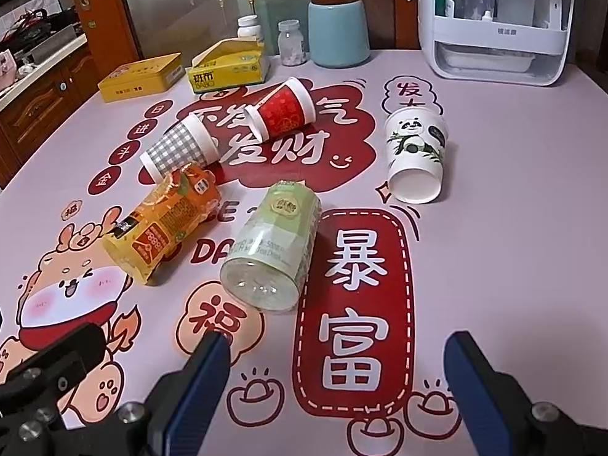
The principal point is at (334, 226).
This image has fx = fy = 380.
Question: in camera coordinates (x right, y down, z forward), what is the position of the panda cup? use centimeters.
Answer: [7.9, -10.7, 36.4]

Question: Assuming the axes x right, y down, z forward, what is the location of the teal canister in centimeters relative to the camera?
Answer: [-0.1, -37.5, 55.6]

